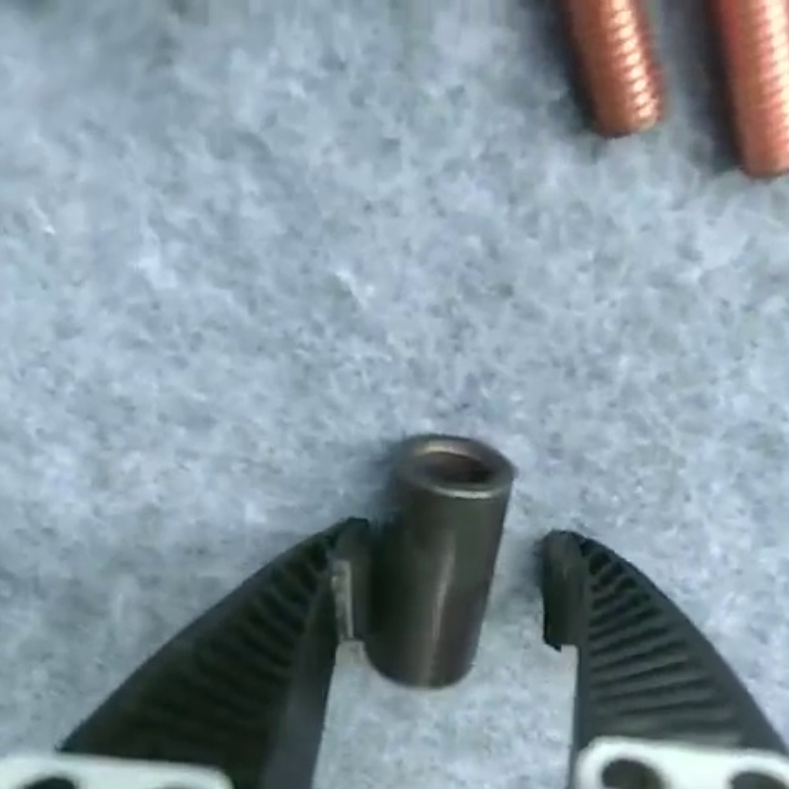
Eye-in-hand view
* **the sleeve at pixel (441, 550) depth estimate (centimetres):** 10.1
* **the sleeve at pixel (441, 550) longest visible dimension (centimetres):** 3.7
